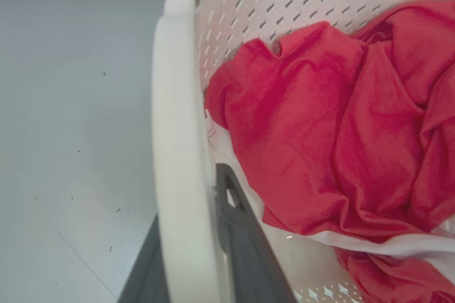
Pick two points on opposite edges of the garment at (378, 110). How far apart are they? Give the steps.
Actual size ≈ 19.0 cm
Edge pixels: (345, 268), (401, 5)
Size in the image = √((401 − 345)² + (268 − 5)²) = 269 px
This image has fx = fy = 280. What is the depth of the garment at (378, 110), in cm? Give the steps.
Distance = focal length × actual size ÷ size in the image = 280 × 19.0 ÷ 269 = 19.8 cm
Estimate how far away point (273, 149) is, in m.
0.207
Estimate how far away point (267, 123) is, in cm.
20.6
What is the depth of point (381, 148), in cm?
18.9
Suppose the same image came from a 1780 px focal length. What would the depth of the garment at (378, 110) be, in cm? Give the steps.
Distance = focal length × actual size ÷ size in the image = 1780 × 19.0 ÷ 269 = 125.7 cm
